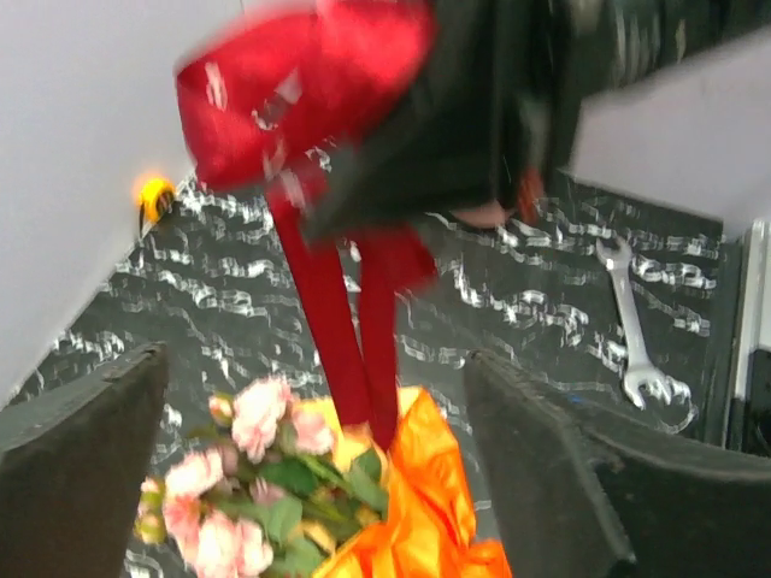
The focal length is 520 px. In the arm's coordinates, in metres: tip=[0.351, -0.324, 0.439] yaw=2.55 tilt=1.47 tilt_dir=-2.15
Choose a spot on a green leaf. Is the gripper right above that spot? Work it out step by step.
Green leaf: pixel (287, 472)
Where the gripper would land: (341, 551)
Error right in the image ~ -0.050 m
Error up in the image ~ 0.065 m
Image right, in the arm's axes = (cos(yaw), sin(yaw)) = (cos(2.55), sin(2.55)) = (-0.830, 0.558)
Image up, in the arm's axes = (-sin(yaw), cos(yaw)) = (-0.558, -0.830)
Move = error right * image right + error up * image up = -0.050 * (-0.830, 0.558) + 0.065 * (-0.558, -0.830) = (0.005, -0.082) m
Goal = tip + move = (0.351, -0.324) + (0.005, -0.082) = (0.356, -0.406) m
Length of the move = sqrt(0.005**2 + (-0.082)**2) = 0.082 m
Lined up (within 0.02 m)? 0.082 >= 0.02, so no
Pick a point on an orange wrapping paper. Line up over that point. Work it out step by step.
Orange wrapping paper: pixel (415, 547)
Where the gripper would land: (341, 551)
Error right in the image ~ 0.060 m
Error up in the image ~ -0.007 m
Image right, in the arm's axes = (cos(yaw), sin(yaw)) = (cos(2.55), sin(2.55)) = (-0.830, 0.558)
Image up, in the arm's axes = (-sin(yaw), cos(yaw)) = (-0.558, -0.830)
Move = error right * image right + error up * image up = 0.060 * (-0.830, 0.558) + (-0.007) * (-0.558, -0.830) = (-0.046, 0.039) m
Goal = tip + move = (0.351, -0.324) + (-0.046, 0.039) = (0.305, -0.285) m
Length of the move = sqrt((-0.046)**2 + 0.039**2) = 0.060 m
Lined up already (within 0.02 m)? 0.060 >= 0.02, so no
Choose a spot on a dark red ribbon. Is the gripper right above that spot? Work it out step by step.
Dark red ribbon: pixel (340, 66)
Where the gripper would land: (341, 551)
Error right in the image ~ 0.010 m
Error up in the image ~ 0.061 m
Image right, in the arm's axes = (cos(yaw), sin(yaw)) = (cos(2.55), sin(2.55)) = (-0.830, 0.558)
Image up, in the arm's axes = (-sin(yaw), cos(yaw)) = (-0.558, -0.830)
Move = error right * image right + error up * image up = 0.010 * (-0.830, 0.558) + 0.061 * (-0.558, -0.830) = (-0.042, -0.045) m
Goal = tip + move = (0.351, -0.324) + (-0.042, -0.045) = (0.309, -0.369) m
Length of the move = sqrt((-0.042)**2 + (-0.045)**2) = 0.062 m
Lined up (within 0.02 m)? 0.062 >= 0.02, so no
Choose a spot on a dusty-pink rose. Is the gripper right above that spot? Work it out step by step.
Dusty-pink rose: pixel (194, 475)
Where the gripper would land: (341, 551)
Error right in the image ~ -0.123 m
Error up in the image ~ 0.049 m
Image right, in the arm's axes = (cos(yaw), sin(yaw)) = (cos(2.55), sin(2.55)) = (-0.830, 0.558)
Image up, in the arm's axes = (-sin(yaw), cos(yaw)) = (-0.558, -0.830)
Move = error right * image right + error up * image up = -0.123 * (-0.830, 0.558) + 0.049 * (-0.558, -0.830) = (0.075, -0.109) m
Goal = tip + move = (0.351, -0.324) + (0.075, -0.109) = (0.426, -0.433) m
Length of the move = sqrt(0.075**2 + (-0.109)**2) = 0.132 m
Lined up (within 0.02 m)? 0.132 >= 0.02, so no
